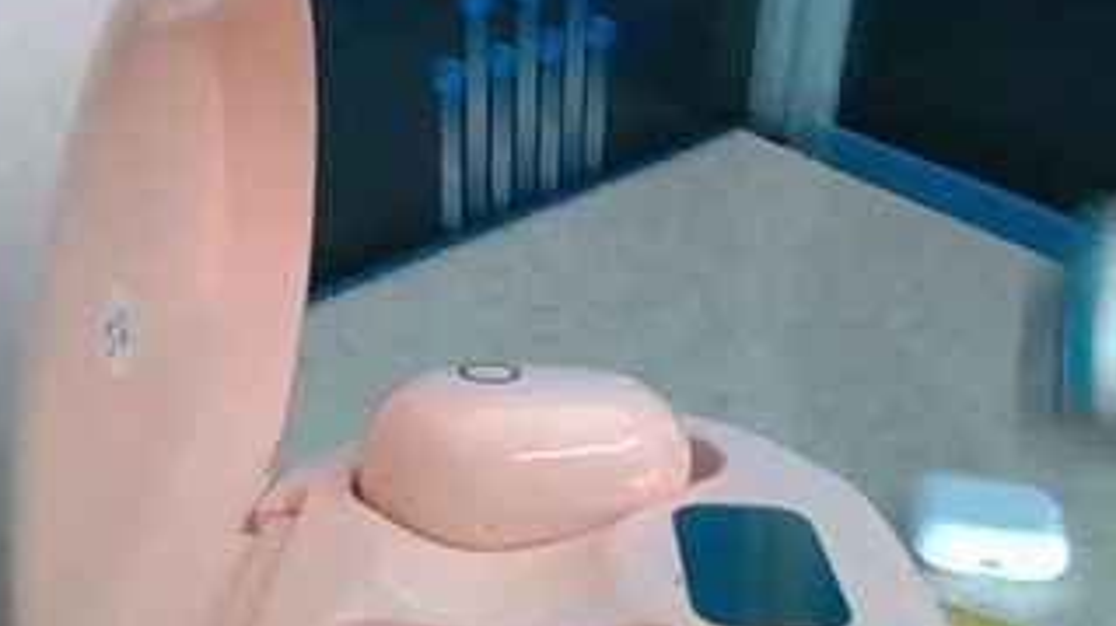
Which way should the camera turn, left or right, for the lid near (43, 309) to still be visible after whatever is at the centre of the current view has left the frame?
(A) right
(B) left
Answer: (B)
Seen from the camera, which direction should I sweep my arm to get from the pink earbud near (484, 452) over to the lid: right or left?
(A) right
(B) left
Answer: (B)
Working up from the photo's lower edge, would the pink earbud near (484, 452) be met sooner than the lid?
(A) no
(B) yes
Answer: (B)
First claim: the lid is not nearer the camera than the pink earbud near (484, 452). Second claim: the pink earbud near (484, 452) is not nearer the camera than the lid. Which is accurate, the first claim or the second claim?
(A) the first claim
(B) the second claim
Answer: (B)
